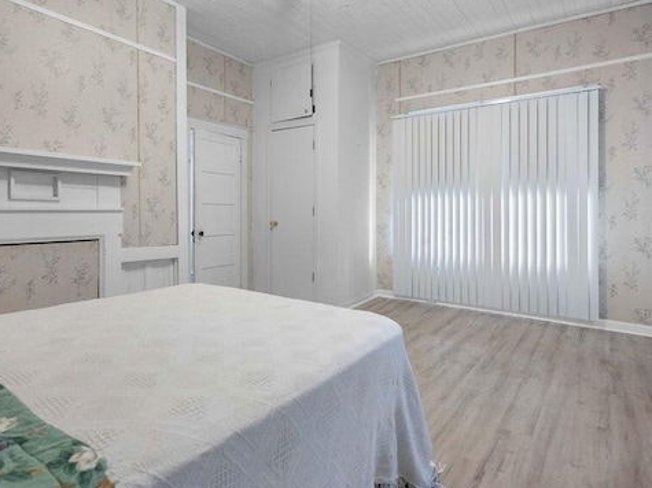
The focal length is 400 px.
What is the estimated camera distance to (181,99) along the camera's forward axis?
3.18 metres

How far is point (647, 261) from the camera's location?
3609 millimetres

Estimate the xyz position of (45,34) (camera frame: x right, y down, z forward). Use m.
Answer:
(-1.77, -1.32, 2.30)

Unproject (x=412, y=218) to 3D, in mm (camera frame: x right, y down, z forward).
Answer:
(955, -294, 4587)

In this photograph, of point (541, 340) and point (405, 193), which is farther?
point (405, 193)

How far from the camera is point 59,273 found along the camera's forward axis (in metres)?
2.43

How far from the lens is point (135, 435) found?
705mm

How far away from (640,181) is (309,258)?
3017 mm

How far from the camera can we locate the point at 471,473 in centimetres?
173

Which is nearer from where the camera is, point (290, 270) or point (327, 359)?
point (327, 359)

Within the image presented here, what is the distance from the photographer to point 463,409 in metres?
2.26

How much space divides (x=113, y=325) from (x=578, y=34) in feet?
14.6

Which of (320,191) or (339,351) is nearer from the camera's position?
(339,351)

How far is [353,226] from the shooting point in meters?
4.47

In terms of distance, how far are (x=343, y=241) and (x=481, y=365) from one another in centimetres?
187

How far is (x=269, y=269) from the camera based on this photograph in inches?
183

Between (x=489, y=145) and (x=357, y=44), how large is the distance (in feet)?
5.66

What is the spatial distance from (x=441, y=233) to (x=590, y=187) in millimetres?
1354

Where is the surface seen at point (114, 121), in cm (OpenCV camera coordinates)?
(-153, -89, 270)

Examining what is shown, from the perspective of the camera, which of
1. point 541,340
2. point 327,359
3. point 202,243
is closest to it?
point 327,359

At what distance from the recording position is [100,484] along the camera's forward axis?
566mm

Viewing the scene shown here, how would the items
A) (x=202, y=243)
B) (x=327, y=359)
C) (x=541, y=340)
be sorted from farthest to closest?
(x=202, y=243), (x=541, y=340), (x=327, y=359)

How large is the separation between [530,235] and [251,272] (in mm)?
2972
